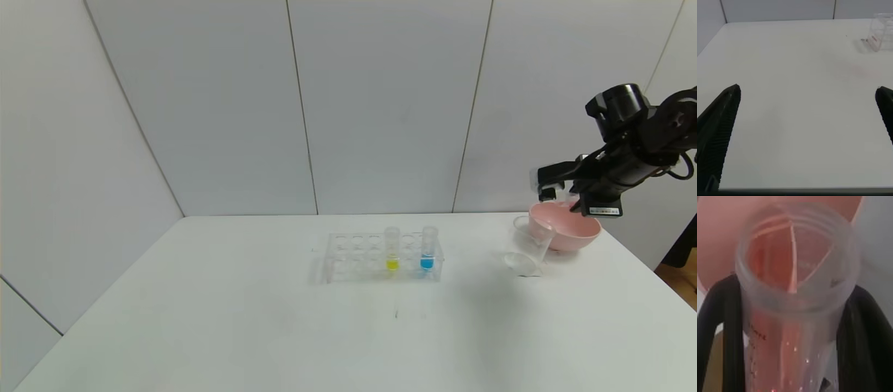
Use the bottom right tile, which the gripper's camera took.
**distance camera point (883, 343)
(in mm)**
98 millimeters.

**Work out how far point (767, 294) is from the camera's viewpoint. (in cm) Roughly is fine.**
11 centimeters.

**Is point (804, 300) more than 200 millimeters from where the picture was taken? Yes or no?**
No.

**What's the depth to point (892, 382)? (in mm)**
90 millimeters.

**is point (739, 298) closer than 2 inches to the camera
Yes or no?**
No.

